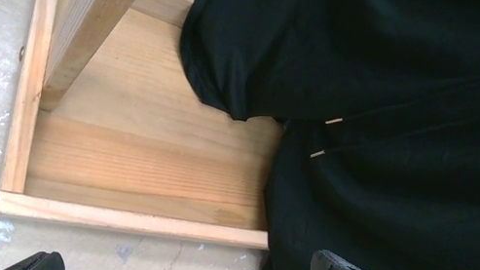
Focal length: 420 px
### Would turning the camera to the right make the black cloth at (445,49) drift toward the edge of the frame?
no

### If the wooden base tray at (141,164) were slid straight up to the top edge of the photo, would it still be in the left half?
yes

